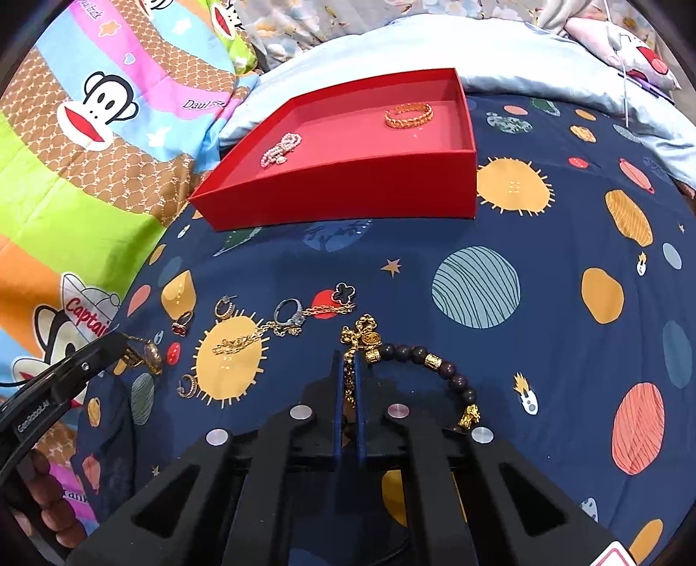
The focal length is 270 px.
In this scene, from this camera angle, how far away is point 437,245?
0.501 feet

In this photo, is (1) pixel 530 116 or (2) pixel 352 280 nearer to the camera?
(2) pixel 352 280

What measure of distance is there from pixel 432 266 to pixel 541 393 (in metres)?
0.091

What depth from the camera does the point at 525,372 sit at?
0.102 meters

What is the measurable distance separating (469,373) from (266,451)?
0.309 ft

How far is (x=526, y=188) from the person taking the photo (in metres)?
0.154

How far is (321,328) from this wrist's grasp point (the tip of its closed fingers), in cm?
3.3

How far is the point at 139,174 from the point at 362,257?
443 millimetres

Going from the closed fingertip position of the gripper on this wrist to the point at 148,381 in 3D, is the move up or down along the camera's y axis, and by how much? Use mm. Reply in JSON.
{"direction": "down", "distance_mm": 40}

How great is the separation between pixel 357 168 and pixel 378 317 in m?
0.086

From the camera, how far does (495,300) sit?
12.6cm

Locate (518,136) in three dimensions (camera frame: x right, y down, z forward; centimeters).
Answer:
(16.3, -15.1, 19.0)

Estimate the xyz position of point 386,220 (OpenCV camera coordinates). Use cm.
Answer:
(2.5, -4.7, 17.2)

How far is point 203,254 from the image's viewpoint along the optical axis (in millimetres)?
240

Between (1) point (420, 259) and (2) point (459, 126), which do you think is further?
(2) point (459, 126)

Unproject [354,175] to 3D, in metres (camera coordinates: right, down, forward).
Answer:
(0.003, -0.070, 0.150)

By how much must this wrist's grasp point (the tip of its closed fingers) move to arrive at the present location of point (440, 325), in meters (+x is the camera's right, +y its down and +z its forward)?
(0.045, -0.020, 0.001)

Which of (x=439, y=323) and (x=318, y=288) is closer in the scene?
(x=439, y=323)

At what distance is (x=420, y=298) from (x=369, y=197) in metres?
0.071

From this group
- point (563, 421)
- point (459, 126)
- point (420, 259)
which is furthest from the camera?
point (459, 126)

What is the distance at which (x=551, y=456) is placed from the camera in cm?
7.7

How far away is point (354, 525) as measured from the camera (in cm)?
9.0

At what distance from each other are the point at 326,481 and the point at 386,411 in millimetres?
64

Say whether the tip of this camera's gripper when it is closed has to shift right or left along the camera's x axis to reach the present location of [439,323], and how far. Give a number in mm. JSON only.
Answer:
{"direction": "right", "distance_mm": 44}

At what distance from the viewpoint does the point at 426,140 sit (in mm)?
221

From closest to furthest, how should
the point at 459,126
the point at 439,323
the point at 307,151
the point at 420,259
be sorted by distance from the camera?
the point at 439,323, the point at 420,259, the point at 459,126, the point at 307,151

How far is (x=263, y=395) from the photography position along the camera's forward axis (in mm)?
141
